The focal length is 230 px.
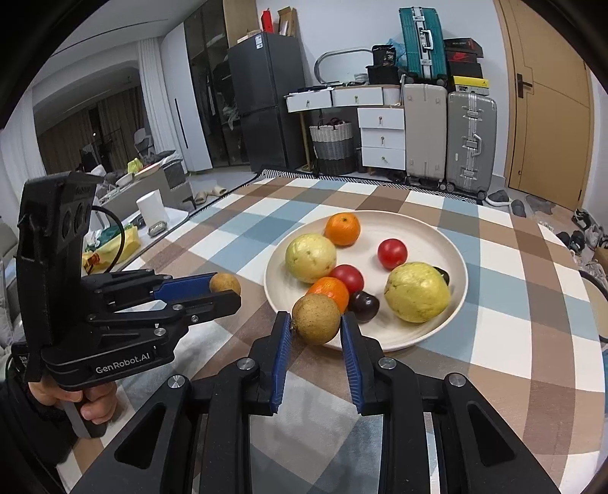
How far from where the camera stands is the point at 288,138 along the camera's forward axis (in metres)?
2.115

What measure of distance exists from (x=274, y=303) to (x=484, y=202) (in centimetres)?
180.0

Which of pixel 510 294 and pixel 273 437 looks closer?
pixel 273 437

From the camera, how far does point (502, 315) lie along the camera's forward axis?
0.551 feet

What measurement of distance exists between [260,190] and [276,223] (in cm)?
18.2

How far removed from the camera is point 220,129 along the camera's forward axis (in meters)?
2.631

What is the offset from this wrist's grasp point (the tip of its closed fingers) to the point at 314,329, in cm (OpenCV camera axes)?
(-0.1, -0.3, -1.7)

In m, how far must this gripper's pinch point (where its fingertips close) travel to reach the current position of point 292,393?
0.066

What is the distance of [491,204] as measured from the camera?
4.301 feet

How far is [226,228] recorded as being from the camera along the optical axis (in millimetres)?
372

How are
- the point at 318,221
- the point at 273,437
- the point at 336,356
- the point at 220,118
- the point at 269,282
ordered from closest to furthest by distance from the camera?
the point at 273,437
the point at 336,356
the point at 269,282
the point at 318,221
the point at 220,118

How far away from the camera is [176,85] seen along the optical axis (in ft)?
7.670

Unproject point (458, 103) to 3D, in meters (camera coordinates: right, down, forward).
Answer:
(0.986, -1.100, 1.093)

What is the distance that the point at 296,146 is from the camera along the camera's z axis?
87.71 inches

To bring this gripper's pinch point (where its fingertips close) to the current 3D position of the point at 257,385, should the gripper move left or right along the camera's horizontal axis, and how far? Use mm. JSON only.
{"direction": "left", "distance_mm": 21}

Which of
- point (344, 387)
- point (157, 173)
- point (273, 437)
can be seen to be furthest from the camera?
point (157, 173)

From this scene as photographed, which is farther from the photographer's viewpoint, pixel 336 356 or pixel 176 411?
pixel 336 356

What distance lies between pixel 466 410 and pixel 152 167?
1528 mm

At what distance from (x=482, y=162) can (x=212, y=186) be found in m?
2.867

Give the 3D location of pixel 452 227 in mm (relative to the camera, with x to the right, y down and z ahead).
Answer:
(198, -51, 293)

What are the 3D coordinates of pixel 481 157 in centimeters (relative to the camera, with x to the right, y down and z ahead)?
(118.9, -75.3, 121.9)

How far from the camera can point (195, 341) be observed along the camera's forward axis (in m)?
0.197

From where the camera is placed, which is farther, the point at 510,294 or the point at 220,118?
the point at 220,118

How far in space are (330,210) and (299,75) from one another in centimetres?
248.1

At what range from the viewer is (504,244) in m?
0.248

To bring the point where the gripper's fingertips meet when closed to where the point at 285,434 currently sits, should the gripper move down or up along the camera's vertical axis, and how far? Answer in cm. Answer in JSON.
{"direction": "down", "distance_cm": 8.0}

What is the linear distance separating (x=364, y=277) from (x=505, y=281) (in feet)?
0.553
